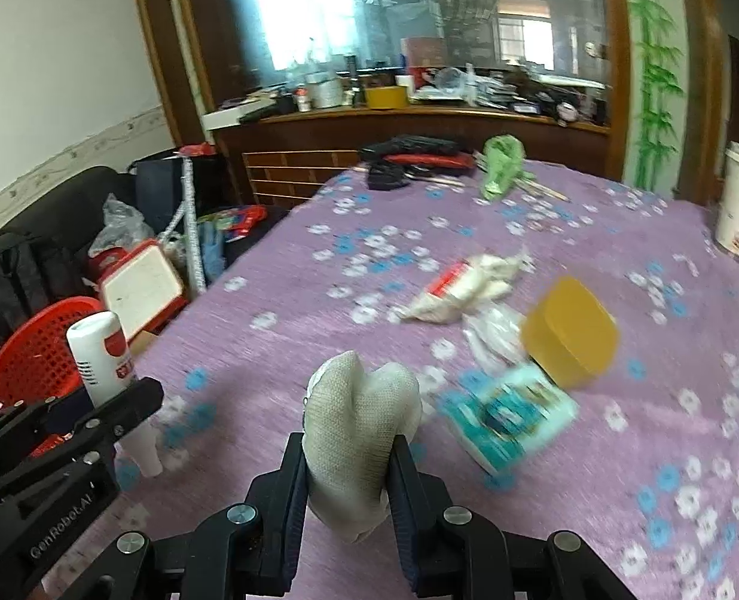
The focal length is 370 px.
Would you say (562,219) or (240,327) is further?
(562,219)

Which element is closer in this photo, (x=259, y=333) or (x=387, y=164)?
(x=259, y=333)

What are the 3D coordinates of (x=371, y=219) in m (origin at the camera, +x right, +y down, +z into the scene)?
(0.004, -0.107, 0.479)

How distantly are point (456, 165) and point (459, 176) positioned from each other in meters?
0.027

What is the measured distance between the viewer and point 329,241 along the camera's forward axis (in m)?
0.440

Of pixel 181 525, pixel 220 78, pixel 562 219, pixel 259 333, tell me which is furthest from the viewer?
pixel 220 78

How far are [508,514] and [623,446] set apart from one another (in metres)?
0.100

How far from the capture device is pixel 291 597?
0.141m

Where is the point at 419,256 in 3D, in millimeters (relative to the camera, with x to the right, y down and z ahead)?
(54, -47, 392)

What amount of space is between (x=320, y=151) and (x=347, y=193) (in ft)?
1.669

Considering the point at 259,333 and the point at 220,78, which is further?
the point at 220,78

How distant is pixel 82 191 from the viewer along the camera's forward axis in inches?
37.18

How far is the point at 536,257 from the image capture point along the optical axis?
1.233 ft

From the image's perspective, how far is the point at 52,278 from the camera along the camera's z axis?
65.0 cm

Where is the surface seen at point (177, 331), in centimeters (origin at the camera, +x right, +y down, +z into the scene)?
(-19.0, 2.7, 32.8)

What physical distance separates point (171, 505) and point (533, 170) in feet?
2.346

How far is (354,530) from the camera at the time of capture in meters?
0.104

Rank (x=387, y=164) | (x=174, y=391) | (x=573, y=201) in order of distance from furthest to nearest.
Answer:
(x=387, y=164) → (x=573, y=201) → (x=174, y=391)

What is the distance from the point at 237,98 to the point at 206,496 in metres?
1.253

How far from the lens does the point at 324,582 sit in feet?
0.487

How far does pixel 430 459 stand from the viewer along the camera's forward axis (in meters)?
0.206

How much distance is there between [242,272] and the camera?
39.8 centimetres

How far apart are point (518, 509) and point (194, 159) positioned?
1.238m
